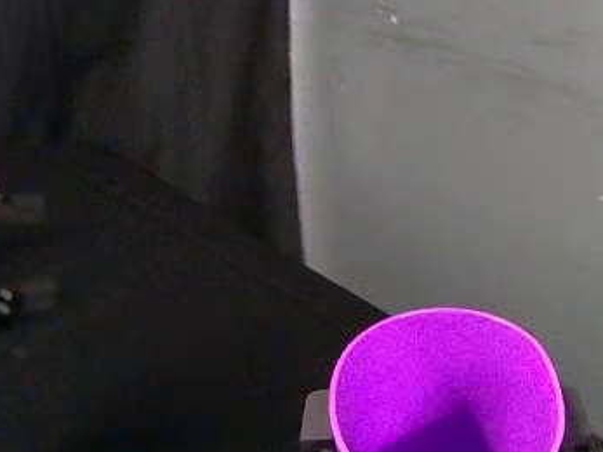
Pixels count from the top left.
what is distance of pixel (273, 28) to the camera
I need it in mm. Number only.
891
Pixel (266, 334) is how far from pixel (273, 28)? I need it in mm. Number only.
481
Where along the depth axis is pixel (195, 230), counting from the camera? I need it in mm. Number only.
704
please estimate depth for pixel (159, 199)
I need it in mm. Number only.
764
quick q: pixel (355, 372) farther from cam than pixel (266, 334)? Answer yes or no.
No.
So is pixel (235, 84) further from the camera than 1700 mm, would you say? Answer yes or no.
No.
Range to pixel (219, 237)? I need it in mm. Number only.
689
